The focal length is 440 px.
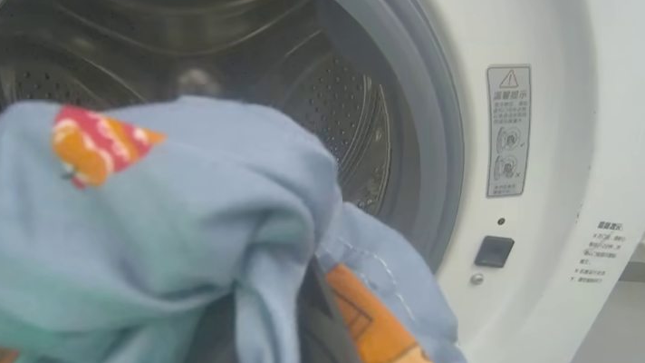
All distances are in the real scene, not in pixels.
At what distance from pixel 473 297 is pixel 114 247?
1.007 feet

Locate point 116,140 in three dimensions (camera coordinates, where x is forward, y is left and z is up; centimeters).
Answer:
(6.3, 3.0, 0.6)

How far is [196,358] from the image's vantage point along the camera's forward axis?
0.067m

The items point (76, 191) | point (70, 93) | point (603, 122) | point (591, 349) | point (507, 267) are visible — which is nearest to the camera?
point (76, 191)

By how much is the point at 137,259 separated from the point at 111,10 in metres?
0.536

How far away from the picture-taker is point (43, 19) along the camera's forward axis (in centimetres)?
50.2

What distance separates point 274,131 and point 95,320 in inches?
1.70

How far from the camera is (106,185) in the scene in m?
0.062

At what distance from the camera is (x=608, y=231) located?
0.307m

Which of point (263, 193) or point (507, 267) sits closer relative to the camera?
point (263, 193)

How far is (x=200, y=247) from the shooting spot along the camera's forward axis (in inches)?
2.51

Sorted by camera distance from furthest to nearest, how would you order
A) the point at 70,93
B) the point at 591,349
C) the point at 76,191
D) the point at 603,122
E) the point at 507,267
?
the point at 591,349
the point at 70,93
the point at 507,267
the point at 603,122
the point at 76,191

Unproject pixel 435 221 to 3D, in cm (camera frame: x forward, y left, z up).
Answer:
(28.9, -7.2, -2.6)

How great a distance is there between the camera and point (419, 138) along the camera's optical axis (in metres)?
0.265

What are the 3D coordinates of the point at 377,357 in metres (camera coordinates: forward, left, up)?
(0.083, -0.010, -0.033)

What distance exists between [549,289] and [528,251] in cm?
3.0

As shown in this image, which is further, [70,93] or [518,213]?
[70,93]

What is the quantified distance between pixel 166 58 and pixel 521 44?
430 millimetres

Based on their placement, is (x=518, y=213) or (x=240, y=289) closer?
(x=240, y=289)

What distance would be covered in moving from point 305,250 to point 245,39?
50.9cm

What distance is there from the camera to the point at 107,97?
0.550 m

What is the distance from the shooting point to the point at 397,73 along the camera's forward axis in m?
0.247

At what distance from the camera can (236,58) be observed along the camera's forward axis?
0.558 m
